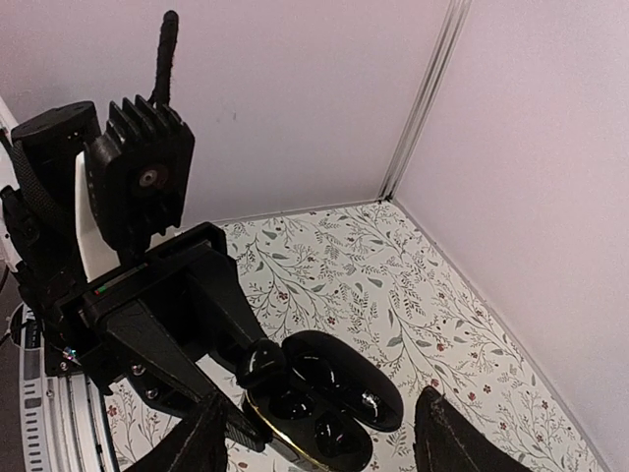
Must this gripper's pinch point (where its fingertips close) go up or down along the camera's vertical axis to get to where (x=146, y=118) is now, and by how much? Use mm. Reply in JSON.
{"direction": "up", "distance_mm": 88}

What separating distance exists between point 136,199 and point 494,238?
2.223 feet

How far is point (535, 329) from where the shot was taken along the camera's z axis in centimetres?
55.4

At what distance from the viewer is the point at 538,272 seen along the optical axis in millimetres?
544

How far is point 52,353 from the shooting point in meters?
0.353

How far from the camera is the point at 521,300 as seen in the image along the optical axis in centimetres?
58.0

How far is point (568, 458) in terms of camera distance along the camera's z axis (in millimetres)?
386

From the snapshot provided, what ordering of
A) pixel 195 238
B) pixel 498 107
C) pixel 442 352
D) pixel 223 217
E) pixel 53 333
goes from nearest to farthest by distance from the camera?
1. pixel 195 238
2. pixel 53 333
3. pixel 442 352
4. pixel 498 107
5. pixel 223 217

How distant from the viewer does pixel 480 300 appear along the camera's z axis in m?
0.648

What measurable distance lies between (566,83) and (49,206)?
70.0cm

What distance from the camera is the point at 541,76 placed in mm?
470

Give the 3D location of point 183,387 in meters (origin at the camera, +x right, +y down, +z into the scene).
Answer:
(-0.050, 0.059, 0.111)

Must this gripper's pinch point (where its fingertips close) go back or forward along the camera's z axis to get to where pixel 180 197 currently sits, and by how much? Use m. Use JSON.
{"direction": "forward", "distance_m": 0.026}

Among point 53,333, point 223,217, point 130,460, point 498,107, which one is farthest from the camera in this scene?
point 223,217

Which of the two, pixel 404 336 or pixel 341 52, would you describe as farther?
pixel 341 52

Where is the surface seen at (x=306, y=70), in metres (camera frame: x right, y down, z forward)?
(-0.018, -0.303, 0.572)

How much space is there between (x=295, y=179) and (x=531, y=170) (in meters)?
0.494

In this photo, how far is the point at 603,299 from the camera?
0.425 metres

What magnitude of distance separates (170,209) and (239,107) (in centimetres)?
50.5

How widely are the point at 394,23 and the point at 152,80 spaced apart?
469 mm

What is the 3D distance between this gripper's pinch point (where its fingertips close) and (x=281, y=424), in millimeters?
19

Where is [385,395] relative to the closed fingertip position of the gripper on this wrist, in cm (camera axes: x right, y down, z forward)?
(2.3, 0.4, 1.2)

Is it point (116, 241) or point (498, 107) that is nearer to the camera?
point (116, 241)

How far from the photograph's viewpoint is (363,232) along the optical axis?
28.62 inches

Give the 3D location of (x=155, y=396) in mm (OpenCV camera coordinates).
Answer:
(-76, 77, 134)

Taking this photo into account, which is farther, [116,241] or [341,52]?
[341,52]

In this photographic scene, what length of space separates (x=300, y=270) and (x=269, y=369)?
0.501 meters
